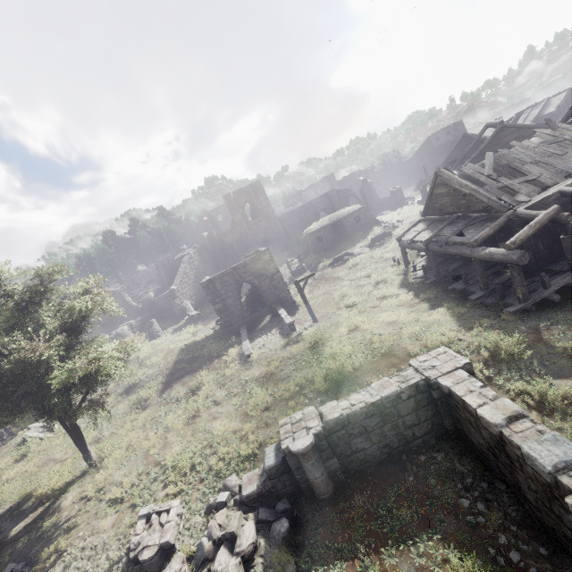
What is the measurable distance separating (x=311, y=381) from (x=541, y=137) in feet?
63.0

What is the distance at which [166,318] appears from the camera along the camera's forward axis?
34.7 metres

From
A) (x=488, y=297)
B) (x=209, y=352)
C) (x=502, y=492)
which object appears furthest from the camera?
(x=209, y=352)

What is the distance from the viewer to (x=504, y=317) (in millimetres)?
12336

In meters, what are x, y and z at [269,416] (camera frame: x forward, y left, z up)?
(12.65, 0.73, -5.79)

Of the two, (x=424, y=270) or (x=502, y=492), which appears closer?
(x=502, y=492)

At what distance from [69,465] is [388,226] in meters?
33.7

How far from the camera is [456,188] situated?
1678 centimetres

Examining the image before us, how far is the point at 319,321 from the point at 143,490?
13.3m

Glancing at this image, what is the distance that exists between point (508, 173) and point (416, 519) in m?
17.5

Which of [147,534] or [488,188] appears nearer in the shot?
[147,534]

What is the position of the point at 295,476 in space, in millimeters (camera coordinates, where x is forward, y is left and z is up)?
(8445, -277, -5635)

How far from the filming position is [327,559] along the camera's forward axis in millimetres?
6973

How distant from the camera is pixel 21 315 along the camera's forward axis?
37.7ft

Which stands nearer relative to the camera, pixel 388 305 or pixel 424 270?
pixel 388 305

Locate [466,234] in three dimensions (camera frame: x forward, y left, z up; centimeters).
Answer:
(1565, -990, 281)

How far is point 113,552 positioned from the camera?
8969 mm

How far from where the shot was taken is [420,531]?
6.86 metres

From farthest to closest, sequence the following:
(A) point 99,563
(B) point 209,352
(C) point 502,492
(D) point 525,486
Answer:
(B) point 209,352 > (A) point 99,563 > (C) point 502,492 > (D) point 525,486

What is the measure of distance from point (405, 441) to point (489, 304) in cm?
904

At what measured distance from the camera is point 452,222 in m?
18.1

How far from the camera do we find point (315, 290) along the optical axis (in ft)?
90.2

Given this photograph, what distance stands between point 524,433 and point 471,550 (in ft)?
9.56
